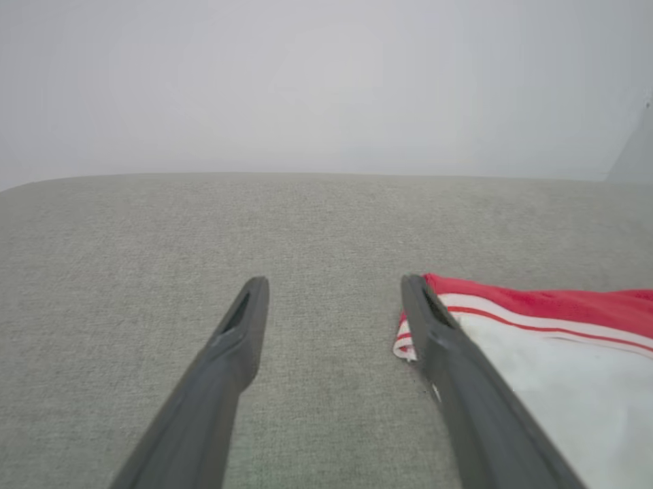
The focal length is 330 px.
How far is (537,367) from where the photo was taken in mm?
182

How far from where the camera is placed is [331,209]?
1.077 ft

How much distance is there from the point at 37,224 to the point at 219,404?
34.3 centimetres

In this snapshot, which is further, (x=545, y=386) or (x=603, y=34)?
(x=603, y=34)

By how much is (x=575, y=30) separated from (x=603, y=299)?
1.673 ft

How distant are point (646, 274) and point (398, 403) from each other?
25.0cm

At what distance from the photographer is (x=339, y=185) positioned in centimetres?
38.5

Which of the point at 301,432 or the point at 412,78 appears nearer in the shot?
the point at 301,432

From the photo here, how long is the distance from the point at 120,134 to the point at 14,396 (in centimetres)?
43.4

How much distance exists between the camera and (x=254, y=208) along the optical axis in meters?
0.328

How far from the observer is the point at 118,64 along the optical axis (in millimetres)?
451

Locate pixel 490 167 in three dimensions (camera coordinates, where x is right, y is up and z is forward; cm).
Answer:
(31.2, 14.7, 62.4)

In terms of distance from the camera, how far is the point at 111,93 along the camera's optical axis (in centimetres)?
47.1

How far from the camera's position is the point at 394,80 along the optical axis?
20.16 inches

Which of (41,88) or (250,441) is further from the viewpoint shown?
(41,88)

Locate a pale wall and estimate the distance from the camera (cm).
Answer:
(311, 82), 49.8 cm

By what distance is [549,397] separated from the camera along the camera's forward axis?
0.557ft

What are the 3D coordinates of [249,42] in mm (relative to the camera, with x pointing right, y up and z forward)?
(-107, 281, 457)
